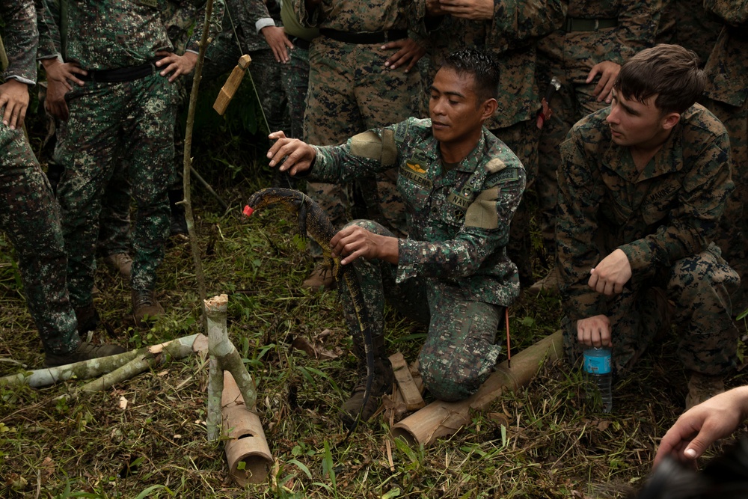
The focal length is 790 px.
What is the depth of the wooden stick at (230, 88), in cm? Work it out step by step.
Opposite edges: (248, 54), (216, 111)
True span ≈ 26.8 cm
Span in pixels = √((248 − 216)² + (111 − 54)²) = 65 px
Distance = focal length × true span ÷ span in pixels = 790 × 26.8 ÷ 65 = 325.7 cm
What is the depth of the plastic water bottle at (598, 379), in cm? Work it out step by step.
Opposite edges: (602, 347), (603, 412)
True span ≈ 28.8 cm
Span in pixels = √((603 − 602)² + (412 − 347)²) = 65 px
Distance = focal length × true span ÷ span in pixels = 790 × 28.8 ÷ 65 = 350.0 cm
